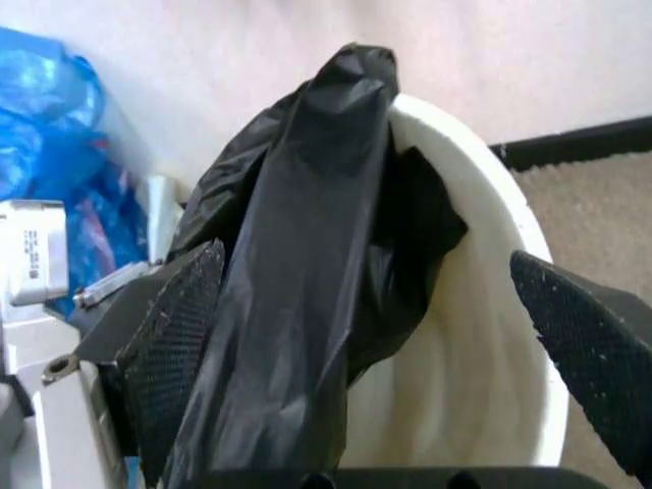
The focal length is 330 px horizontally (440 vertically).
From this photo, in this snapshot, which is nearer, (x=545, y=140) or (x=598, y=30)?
(x=598, y=30)

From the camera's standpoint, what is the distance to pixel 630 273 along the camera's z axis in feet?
1.470

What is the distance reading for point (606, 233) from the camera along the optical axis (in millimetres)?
477

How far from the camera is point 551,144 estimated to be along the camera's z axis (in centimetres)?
52.0

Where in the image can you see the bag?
(305, 254)

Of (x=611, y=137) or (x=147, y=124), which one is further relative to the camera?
(x=147, y=124)

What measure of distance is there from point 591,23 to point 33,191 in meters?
0.809

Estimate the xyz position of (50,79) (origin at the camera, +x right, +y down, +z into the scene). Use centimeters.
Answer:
(-43.5, -20.0, 52.0)

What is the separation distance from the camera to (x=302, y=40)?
46.5cm

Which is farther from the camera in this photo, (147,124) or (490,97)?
(147,124)

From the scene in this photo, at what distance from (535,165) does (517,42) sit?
0.622 feet

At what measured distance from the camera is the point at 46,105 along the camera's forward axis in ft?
1.710

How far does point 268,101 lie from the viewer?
548 millimetres

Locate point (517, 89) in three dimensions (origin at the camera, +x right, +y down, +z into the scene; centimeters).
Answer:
(27.6, -16.9, 46.6)

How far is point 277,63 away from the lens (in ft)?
1.630

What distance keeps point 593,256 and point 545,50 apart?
231 millimetres

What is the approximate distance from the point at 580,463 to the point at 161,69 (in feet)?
2.353

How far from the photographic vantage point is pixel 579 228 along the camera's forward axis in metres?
0.494
